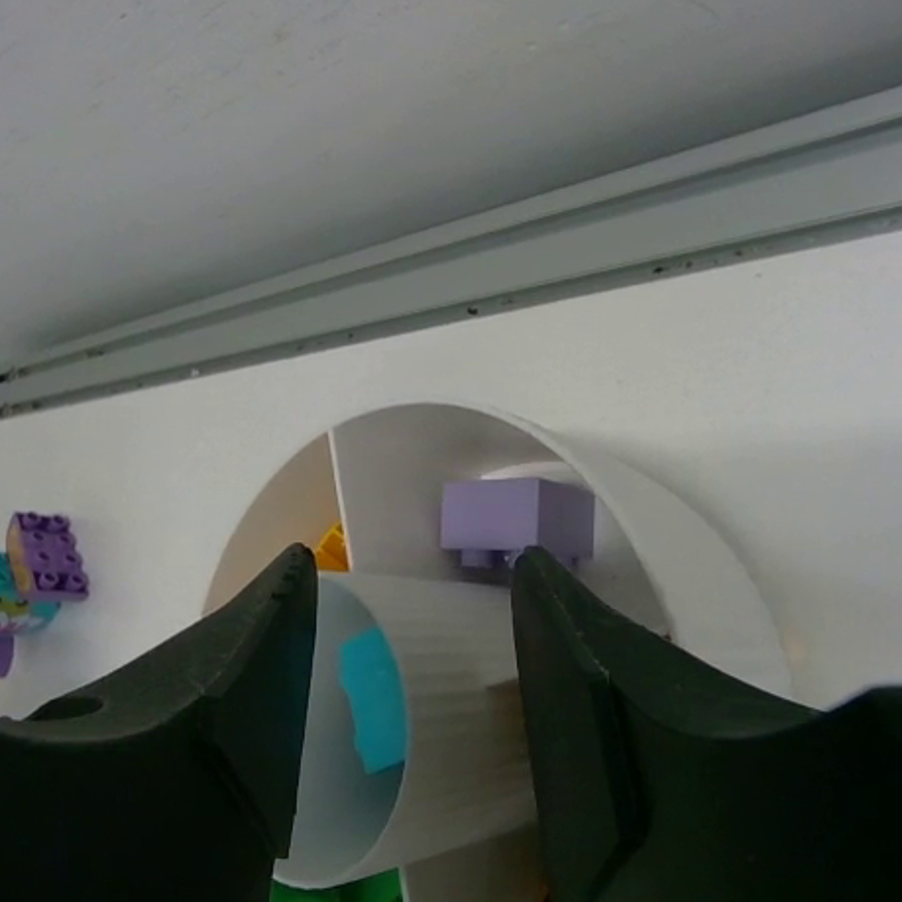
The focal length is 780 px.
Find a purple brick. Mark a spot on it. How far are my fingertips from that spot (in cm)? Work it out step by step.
Where the fingertips would meet: pixel (414, 567), depth: about 14.9 cm
Purple brick: pixel (490, 517), depth: about 19.8 cm
Ahead = object depth - fingertip depth = 19.8 - 14.9 = 4.9 cm
Right of the fingertips: about 1.9 cm
Down from the fingertips: about -0.5 cm
Total distance = sqrt(ahead^2 + right^2 + down^2) = sqrt(4.9^2 + 1.9^2 + (-0.5)^2) = 5.3 cm
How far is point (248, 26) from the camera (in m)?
0.27
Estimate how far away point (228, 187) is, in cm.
37.4
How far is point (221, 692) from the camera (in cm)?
7.9
